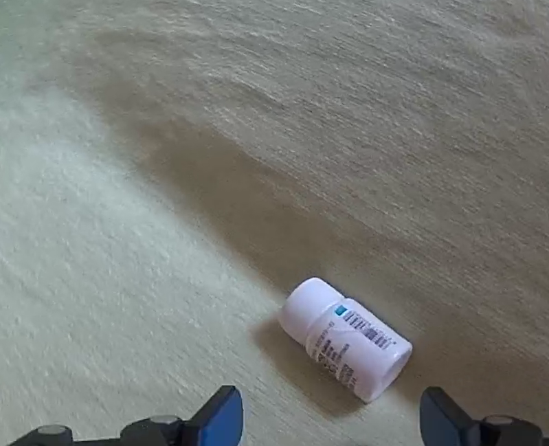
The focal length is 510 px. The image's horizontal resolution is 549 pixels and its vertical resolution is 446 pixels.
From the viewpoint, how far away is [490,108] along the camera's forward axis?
181 mm

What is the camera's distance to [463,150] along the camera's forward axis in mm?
182

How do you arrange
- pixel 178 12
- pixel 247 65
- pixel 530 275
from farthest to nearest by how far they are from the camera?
1. pixel 178 12
2. pixel 247 65
3. pixel 530 275

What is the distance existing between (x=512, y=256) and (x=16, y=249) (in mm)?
238

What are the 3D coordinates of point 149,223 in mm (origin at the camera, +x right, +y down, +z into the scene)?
(-57, -1, 231)

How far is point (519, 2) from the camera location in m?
0.185

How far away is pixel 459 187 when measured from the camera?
180mm

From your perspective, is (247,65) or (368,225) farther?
(247,65)

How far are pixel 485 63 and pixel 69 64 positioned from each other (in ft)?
0.761

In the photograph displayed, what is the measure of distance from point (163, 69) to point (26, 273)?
125 mm

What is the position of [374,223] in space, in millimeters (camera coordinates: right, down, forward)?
(38, 0, 191)

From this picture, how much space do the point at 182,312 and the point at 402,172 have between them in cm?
10.5

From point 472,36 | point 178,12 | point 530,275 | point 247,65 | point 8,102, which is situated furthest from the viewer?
point 8,102

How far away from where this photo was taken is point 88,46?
282 mm

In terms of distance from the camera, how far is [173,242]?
22.3 cm

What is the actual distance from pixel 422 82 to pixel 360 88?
0.026 metres

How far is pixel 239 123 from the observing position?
0.742 feet

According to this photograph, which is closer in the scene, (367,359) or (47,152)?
(367,359)

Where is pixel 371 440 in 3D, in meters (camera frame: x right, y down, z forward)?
(0.033, 0.076, 0.166)

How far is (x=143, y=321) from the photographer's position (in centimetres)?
21.3

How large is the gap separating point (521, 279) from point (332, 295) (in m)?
0.069

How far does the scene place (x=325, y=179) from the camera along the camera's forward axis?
20.3 cm

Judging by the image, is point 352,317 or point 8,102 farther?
point 8,102
